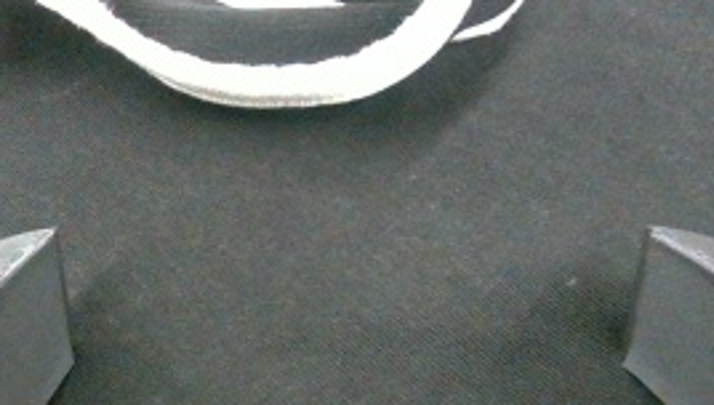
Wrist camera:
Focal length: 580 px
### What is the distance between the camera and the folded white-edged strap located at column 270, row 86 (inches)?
It's 4.2 in away.

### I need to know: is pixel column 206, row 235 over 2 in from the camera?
Yes

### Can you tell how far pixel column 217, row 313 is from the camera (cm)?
9.2 cm, roughly.

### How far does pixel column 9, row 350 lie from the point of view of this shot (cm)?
It's about 6.7 cm away.

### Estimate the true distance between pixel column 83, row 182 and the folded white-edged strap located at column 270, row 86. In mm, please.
Roughly 39 mm in a straight line.

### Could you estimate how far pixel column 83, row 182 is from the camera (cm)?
10.3 cm or so.

